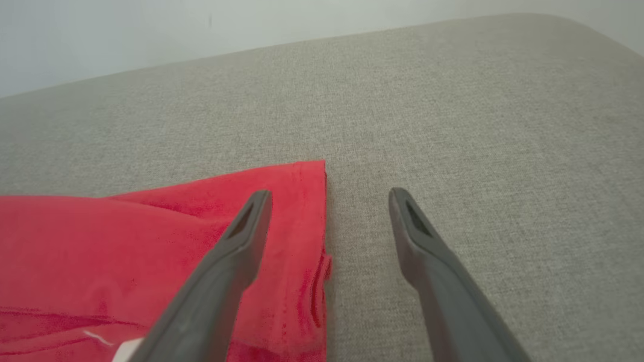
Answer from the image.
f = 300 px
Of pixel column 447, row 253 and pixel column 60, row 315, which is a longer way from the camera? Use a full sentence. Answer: Between pixel column 447, row 253 and pixel column 60, row 315, the object deeper in the scene is pixel column 60, row 315.
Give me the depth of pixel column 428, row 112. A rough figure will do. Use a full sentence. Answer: Pixel column 428, row 112 appears at a camera distance of 203 mm.
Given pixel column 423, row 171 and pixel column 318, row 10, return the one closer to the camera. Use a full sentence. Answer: Between pixel column 423, row 171 and pixel column 318, row 10, the lens is nearest to pixel column 423, row 171.
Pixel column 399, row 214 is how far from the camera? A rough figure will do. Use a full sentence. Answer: From the lens, pixel column 399, row 214 is about 94 mm away.
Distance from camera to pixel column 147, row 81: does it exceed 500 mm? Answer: Nope
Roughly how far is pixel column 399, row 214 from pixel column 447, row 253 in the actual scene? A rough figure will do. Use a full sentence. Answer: The real-world distance between pixel column 399, row 214 and pixel column 447, row 253 is approximately 21 mm.
